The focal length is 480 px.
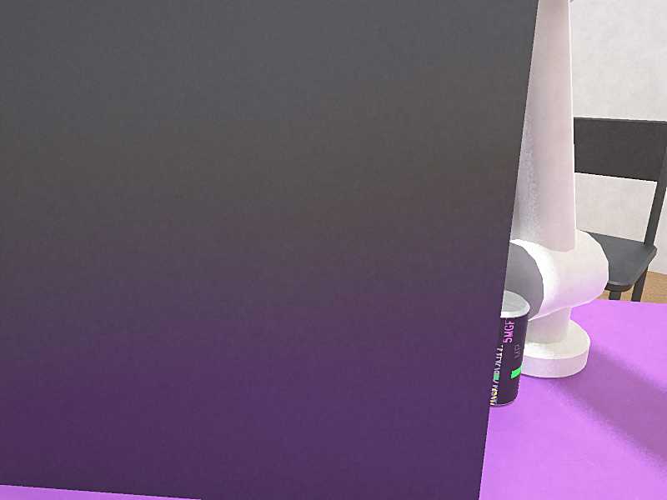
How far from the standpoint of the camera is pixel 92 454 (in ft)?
1.418

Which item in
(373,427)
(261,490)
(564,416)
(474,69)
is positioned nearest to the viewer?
(474,69)

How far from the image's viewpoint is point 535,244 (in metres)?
0.577

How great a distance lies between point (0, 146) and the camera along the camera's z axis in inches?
13.25

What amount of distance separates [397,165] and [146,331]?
0.769 feet

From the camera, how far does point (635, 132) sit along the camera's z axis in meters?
1.509

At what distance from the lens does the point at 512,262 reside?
1.932ft

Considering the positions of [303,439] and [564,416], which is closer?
[303,439]

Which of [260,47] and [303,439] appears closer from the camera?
[260,47]

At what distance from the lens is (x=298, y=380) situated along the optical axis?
0.381m

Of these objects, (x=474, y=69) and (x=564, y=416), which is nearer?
(x=474, y=69)

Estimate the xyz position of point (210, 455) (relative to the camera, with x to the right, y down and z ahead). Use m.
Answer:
(-0.108, 0.180, 0.418)

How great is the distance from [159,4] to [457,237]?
0.241 m

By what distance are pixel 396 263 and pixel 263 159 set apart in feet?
0.382

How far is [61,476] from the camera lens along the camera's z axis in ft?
1.464

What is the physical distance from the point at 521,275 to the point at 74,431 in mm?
500

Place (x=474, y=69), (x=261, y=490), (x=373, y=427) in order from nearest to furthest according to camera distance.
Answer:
(x=474, y=69)
(x=373, y=427)
(x=261, y=490)

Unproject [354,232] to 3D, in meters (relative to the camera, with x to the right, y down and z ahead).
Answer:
(0.015, -0.012, 0.333)

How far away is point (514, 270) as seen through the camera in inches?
23.17

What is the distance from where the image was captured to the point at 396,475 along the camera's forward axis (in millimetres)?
405

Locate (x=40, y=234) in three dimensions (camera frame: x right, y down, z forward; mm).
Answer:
(-220, -12, 358)

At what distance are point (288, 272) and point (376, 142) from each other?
0.366ft

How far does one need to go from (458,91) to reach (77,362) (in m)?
0.362
